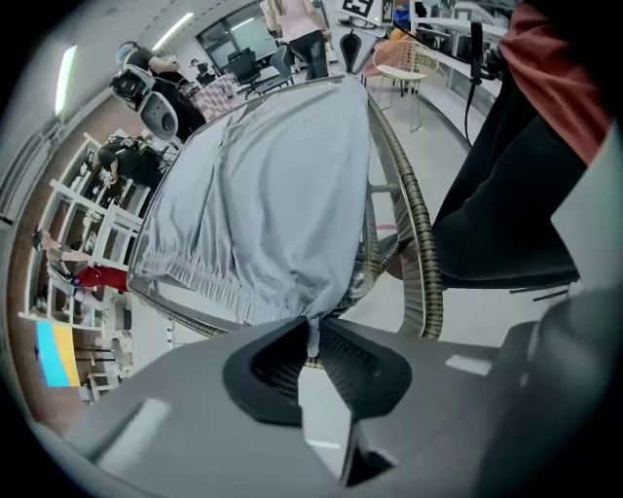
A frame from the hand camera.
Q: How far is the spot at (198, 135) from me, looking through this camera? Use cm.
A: 38.6 centimetres
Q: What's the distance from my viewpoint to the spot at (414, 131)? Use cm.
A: 98.2 centimetres
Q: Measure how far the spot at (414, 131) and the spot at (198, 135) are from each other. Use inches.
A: 64.4 inches
